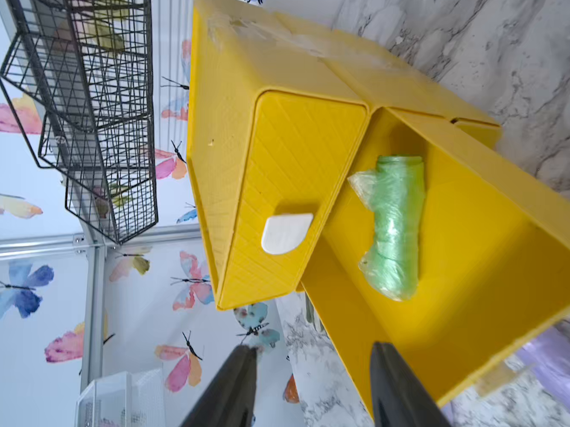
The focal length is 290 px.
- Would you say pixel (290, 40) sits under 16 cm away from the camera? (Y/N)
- N
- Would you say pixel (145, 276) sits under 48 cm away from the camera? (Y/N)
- N
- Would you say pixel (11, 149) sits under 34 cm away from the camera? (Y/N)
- N
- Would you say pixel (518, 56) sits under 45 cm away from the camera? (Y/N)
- Y
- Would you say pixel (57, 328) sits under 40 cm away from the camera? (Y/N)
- N
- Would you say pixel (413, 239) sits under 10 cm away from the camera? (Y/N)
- N
